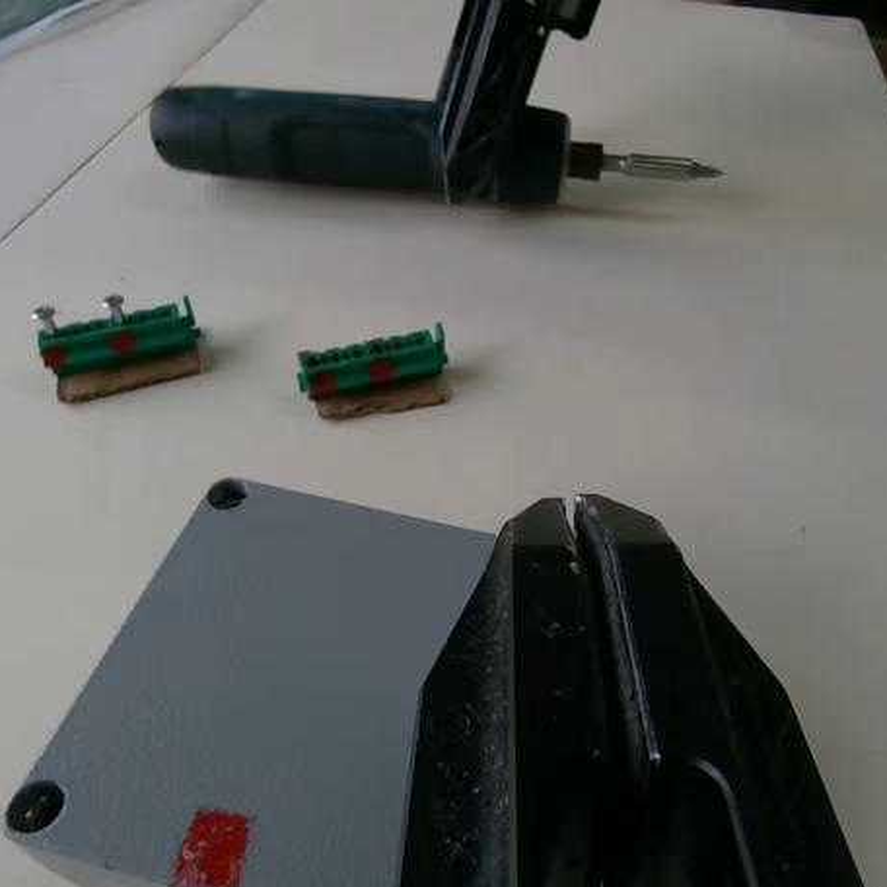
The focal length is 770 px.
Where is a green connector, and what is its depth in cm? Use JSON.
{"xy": [380, 360], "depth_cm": 23.7}
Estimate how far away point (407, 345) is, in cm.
24.3
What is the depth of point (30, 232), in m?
0.29
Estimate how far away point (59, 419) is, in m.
0.23
